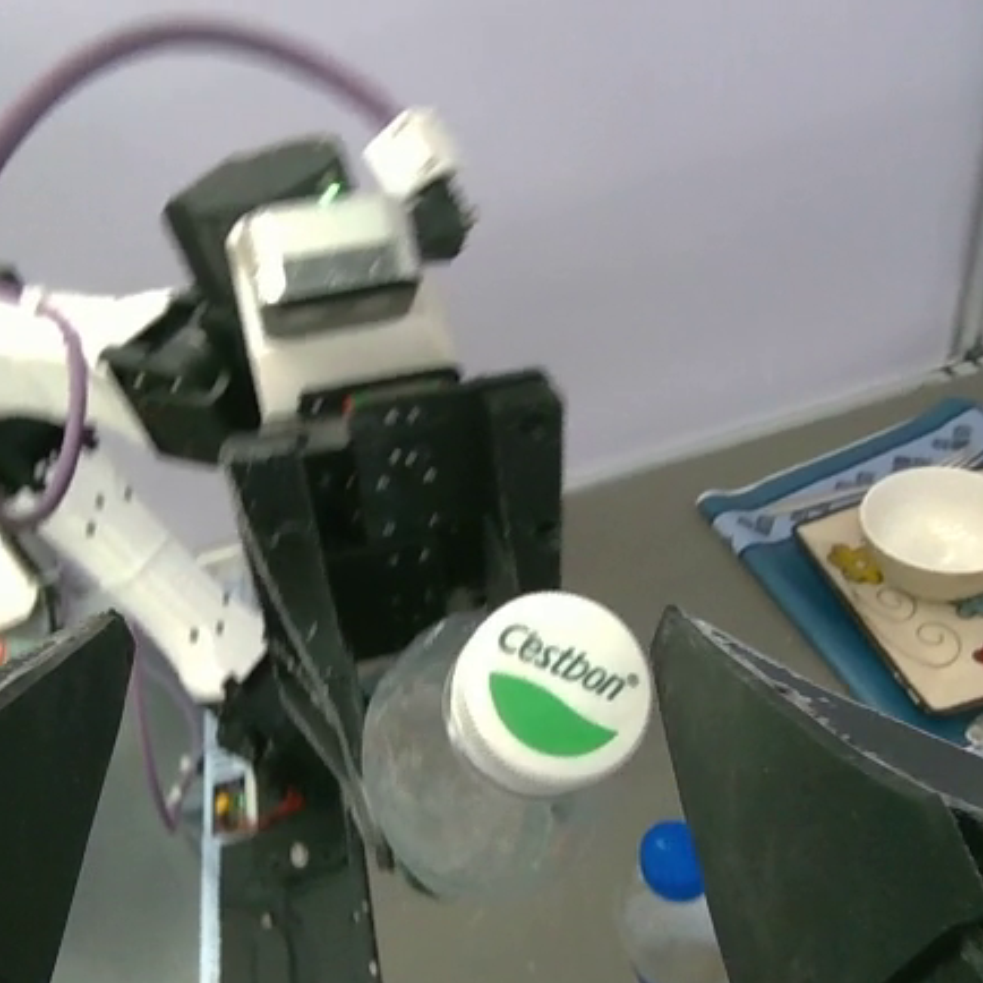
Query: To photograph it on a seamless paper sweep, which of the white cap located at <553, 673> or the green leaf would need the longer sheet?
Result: the white cap
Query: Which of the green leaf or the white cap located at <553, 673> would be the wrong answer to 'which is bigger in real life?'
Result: the green leaf
